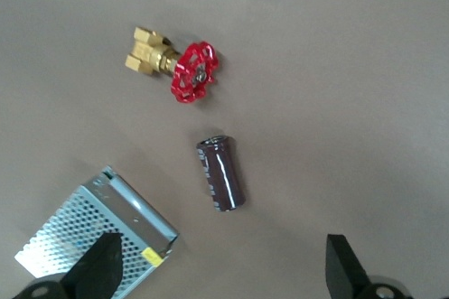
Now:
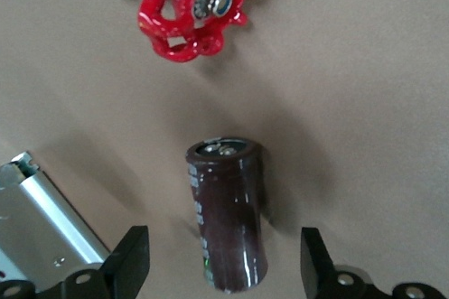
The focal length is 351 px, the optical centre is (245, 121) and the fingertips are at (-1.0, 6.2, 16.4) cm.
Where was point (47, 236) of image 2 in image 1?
[127, 207]
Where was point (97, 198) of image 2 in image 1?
[149, 183]
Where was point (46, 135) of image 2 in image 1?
[119, 154]
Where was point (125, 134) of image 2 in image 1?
[162, 145]
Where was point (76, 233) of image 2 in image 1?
[140, 205]
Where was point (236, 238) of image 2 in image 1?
[226, 181]
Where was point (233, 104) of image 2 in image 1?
[215, 120]
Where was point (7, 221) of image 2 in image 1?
[110, 199]
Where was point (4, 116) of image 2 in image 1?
[95, 149]
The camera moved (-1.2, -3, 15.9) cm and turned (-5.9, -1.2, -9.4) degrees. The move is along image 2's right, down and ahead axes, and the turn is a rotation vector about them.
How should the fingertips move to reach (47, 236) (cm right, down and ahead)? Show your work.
In image 1: (127, 207)
Lens distortion: small
Corrected for the turn = (127, 207) rotated by (5.9, 1.2, 9.4) degrees = (128, 150)
Shift in y = 150 - 236 = -86 px
Pixels from centre = 150 - 121 = 29 px
Depth = (focal length × move down - pixels from centre × move ahead) / shift = (351 × (-3) - 29 × 15.9) / (-86) = (-1053 - 461.1) / (-86) = -1514.1 / (-86) = 17.6 cm
Right of the camera ≈ -10.1 cm
Down from the camera ≈ 5.8 cm
Offset = (right, down, depth) - fingertips = (-10.1, 5.8, 17.6) - (-1.0, 6.2, 16.4) = (-9.1, -0.4, 1.2) cm
Between the fingers? no
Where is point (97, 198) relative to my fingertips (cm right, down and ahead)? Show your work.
In image 1: (149, 183)
Lens distortion: small
Corrected for the turn = (149, 183) rotated by (5.9, 1.2, 9.4) degrees = (152, 131)
Shift in y = 131 - 198 = -67 px
Pixels from centre = 131 - 121 = 10 px
Depth = (focal length × move down - pixels from centre × move ahead) / shift = (351 × (-3) - 10 × 15.9) / (-67) = (-1053 - 159) / (-67) = -1212 / (-67) = 18.1 cm
Right of the camera = (x - centre x) × depth / focal length = (97 - 245) × 18.1 / 351 = -7.6 cm
Down from the camera = (y - centre y) × depth / focal length = (198 - 121) × 18.1 / 351 = 4.0 cm
Offset = (right, down, depth) - fingertips = (-7.6, 4.0, 18.1) - (-1.0, 6.2, 16.4) = (-6.6, -2.2, 1.7) cm
Between the fingers? no
